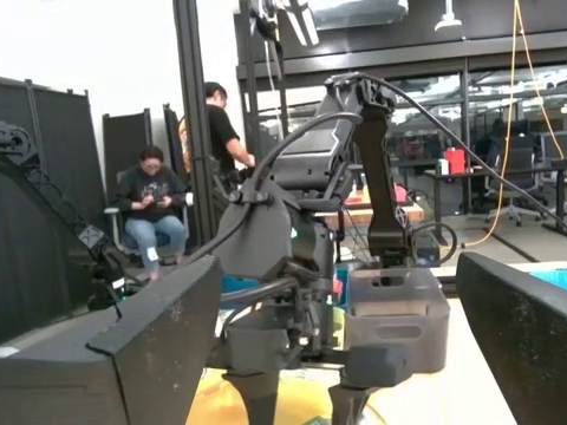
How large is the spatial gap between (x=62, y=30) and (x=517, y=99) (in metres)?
4.701

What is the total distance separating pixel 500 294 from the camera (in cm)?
9.0

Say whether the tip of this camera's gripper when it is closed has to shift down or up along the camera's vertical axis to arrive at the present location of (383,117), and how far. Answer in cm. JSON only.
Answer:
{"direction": "up", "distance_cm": 15.6}

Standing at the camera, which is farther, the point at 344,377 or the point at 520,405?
the point at 344,377

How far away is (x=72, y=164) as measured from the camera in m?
3.489

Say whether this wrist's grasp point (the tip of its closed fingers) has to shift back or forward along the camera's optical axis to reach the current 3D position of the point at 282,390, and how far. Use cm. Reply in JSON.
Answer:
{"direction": "forward", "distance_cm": 30.1}

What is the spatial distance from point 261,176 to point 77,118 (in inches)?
152.15

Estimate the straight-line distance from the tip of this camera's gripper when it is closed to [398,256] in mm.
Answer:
631

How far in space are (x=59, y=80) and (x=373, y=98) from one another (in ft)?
13.002

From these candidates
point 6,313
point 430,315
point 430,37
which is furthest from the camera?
point 430,37

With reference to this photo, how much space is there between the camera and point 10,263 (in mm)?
2854

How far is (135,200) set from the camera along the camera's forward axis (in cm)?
343.4

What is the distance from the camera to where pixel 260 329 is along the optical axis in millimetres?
281

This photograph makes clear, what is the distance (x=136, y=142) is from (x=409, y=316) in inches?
147.22

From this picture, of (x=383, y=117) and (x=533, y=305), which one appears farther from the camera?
(x=383, y=117)

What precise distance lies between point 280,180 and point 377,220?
36.1 cm

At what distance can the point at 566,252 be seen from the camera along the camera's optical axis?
3.055m

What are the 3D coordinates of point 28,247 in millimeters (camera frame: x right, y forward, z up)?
(-1888, 2994, -260)

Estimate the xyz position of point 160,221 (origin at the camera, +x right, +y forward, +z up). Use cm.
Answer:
(-107.1, 346.0, -7.7)

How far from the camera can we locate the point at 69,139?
3.478 meters

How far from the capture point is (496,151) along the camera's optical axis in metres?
4.177

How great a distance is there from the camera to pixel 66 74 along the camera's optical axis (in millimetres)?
3702

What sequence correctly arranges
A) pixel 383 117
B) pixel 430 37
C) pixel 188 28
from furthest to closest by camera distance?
pixel 430 37 > pixel 188 28 > pixel 383 117

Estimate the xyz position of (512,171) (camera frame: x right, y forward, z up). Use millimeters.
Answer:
(2497, 4009, 445)

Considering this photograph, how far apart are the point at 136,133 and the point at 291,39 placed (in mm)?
2017

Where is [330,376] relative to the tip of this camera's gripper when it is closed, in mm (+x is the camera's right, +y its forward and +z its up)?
(35, 326, -168)

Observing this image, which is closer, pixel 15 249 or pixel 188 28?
pixel 188 28
